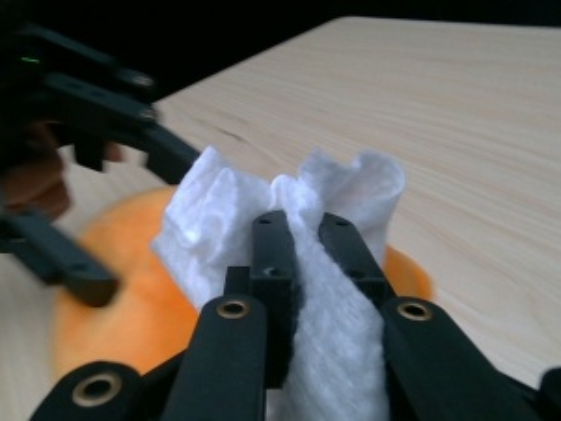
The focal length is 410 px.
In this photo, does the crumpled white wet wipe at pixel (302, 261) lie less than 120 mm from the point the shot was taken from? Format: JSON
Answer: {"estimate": true}
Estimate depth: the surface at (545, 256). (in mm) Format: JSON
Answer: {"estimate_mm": 215}
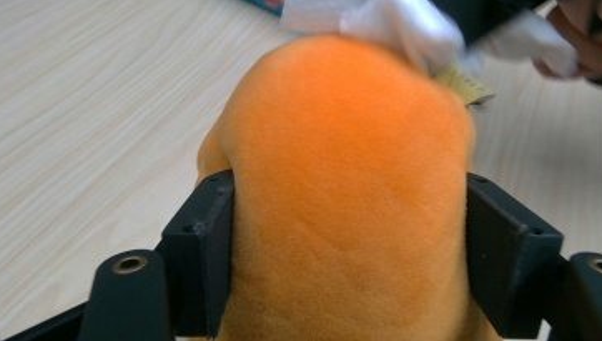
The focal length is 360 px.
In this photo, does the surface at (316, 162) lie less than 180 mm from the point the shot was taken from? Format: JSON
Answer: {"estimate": true}
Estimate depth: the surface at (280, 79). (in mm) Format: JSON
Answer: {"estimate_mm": 91}
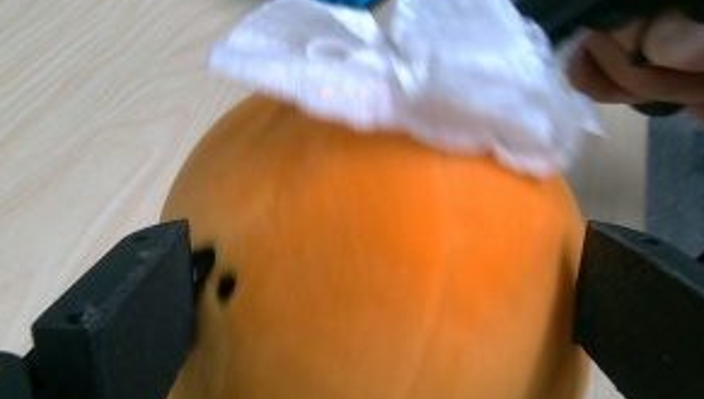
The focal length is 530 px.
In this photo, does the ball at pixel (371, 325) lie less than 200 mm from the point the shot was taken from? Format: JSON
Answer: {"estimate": true}
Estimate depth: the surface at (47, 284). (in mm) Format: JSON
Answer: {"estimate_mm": 192}
